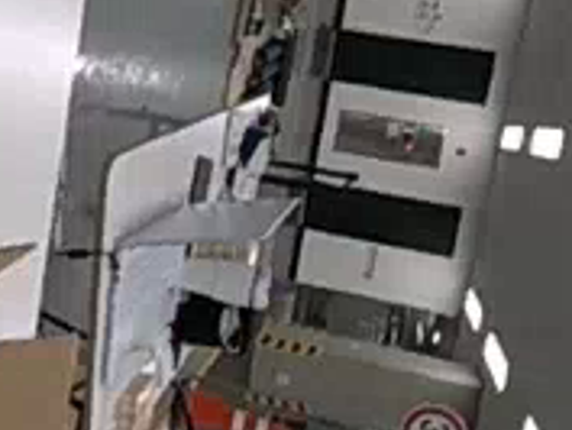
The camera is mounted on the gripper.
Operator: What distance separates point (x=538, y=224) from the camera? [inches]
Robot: Its depth is about 280.6in.
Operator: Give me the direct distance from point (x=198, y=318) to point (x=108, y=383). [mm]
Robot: Just about 428mm.
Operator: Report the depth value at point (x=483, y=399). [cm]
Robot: It's about 787.9cm away.
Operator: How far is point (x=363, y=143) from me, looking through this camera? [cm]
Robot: About 1066.7cm from the camera.
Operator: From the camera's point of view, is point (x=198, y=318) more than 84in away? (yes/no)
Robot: no
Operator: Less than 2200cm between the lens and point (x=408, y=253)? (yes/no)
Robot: yes
